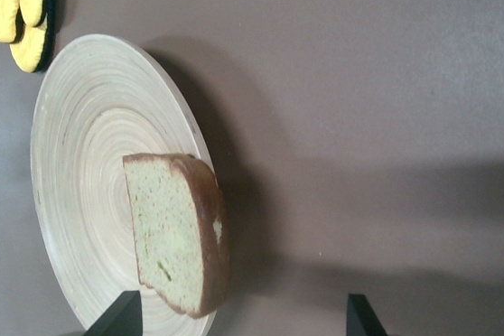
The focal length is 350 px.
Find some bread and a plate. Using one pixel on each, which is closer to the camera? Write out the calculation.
Bread: at (179, 214), depth: about 22.5 cm
Plate: at (108, 106), depth: about 32.6 cm
Comparison: 22.5 < 32.6
Answer: bread
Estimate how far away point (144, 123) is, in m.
0.301
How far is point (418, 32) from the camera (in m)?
0.178
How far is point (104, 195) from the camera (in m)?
0.364
